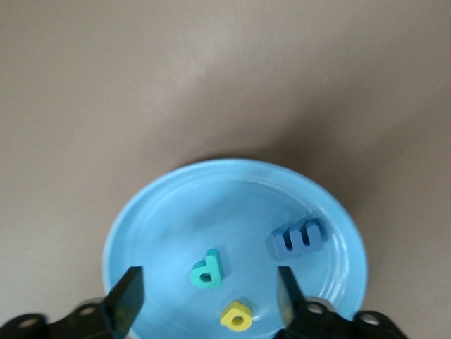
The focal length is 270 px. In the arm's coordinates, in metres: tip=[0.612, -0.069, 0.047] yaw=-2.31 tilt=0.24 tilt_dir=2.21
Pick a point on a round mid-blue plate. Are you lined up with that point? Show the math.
Round mid-blue plate: pixel (226, 205)
Going straight down, the gripper lands at: (217, 231)
Gap right in the picture ≈ 0.007 m
Gap up in the picture ≈ 0.023 m
Picture right, in the arm's axes = (cos(yaw), sin(yaw)) = (cos(-2.31), sin(-2.31)) = (-0.674, -0.739)
Picture up, in the arm's axes = (-sin(yaw), cos(yaw)) = (0.739, -0.674)
Move = gap right × picture right + gap up × picture up = 0.007 × (-0.674, -0.739) + 0.023 × (0.739, -0.674) = (0.012, -0.021) m
New position = tip + move = (0.612, -0.069) + (0.012, -0.021) = (0.624, -0.090) m
Distance to move = √(0.012² + (-0.021)²) = 0.024 m
Lined up (within 0.02 m)? 0.024 ≥ 0.02, so no
